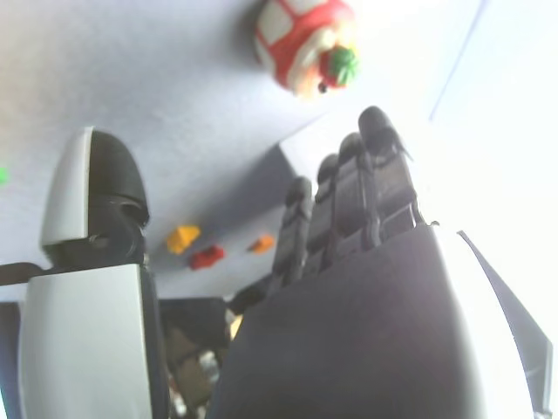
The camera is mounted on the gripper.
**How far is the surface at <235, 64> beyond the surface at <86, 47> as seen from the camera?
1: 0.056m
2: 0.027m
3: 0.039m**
1: 0.056m

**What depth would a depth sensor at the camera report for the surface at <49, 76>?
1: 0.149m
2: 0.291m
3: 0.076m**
1: 0.149m

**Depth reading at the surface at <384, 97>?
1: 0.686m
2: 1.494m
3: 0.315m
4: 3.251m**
3: 0.315m

